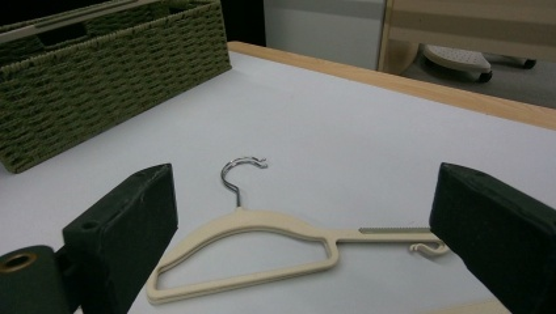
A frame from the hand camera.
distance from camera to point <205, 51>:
19.5 in
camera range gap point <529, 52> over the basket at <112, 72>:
27.7 in
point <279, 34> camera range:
68.4 in
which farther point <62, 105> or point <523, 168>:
point <62, 105>
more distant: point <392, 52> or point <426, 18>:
point <392, 52>
